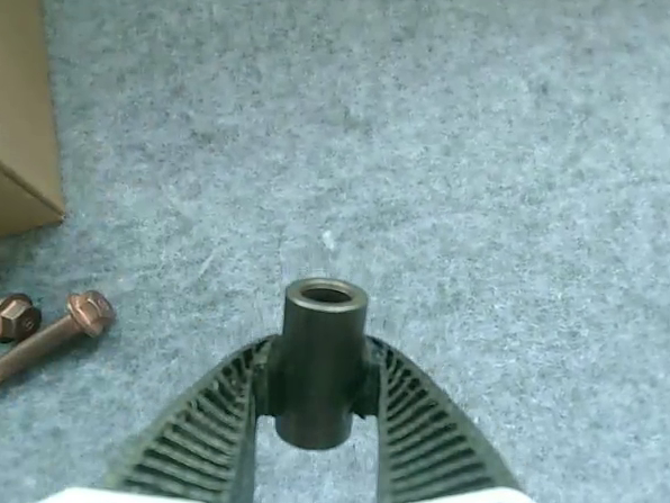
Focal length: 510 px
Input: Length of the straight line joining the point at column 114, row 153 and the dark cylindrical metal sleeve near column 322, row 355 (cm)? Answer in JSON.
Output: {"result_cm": 18}
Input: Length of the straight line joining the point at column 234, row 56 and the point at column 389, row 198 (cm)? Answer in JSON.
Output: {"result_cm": 11}
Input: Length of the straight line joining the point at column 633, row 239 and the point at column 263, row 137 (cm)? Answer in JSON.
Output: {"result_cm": 17}
